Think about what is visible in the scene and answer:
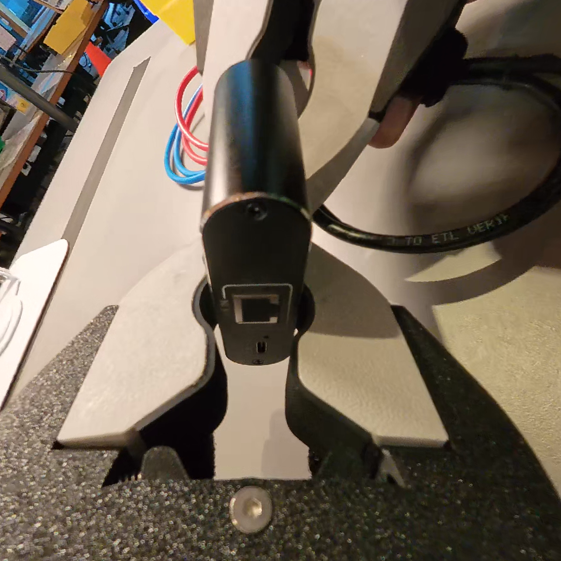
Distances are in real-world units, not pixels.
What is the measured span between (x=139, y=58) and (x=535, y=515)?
709 mm

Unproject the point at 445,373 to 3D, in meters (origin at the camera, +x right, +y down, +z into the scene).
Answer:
(0.034, 0.019, 0.079)

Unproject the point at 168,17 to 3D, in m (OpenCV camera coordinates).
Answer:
(-0.140, -0.325, 0.412)

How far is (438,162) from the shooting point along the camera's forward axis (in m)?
0.180

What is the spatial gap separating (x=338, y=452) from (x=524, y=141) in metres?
0.165

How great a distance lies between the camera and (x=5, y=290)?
1.435ft

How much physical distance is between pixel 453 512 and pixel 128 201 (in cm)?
37.9

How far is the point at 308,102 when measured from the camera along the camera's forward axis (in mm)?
120

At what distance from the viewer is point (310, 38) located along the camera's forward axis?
0.114 meters

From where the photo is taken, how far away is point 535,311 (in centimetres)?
13.4

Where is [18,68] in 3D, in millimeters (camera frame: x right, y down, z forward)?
(-3216, -2599, 3961)

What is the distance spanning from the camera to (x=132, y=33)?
2.081 m

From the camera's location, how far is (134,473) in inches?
2.55

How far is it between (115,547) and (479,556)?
0.047 meters

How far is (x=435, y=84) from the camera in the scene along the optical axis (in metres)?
0.128

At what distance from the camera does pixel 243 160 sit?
66mm

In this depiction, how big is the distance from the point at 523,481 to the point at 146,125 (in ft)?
1.545
